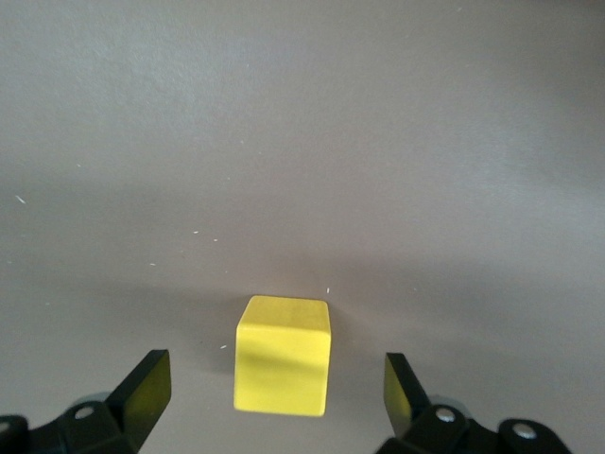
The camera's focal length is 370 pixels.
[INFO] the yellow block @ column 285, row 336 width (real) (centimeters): 4.7
